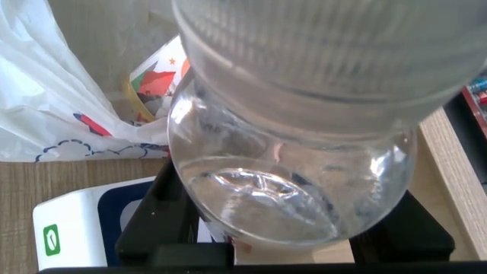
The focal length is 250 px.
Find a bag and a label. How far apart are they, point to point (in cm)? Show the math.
Bag: at (63, 125), depth ≈ 15.1 cm
Label: at (49, 231), depth ≈ 14.1 cm
Difference in the image plane ≈ 6.2 cm
Depth difference = 15.1 − 14.1 = 1.0 cm
Distance = √(difference in the image plane² + depth difference²) = √(6.2² + 1.0²) = 6.3 cm
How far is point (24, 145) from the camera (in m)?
0.147
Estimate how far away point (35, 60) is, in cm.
12.9
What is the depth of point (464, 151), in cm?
25.7
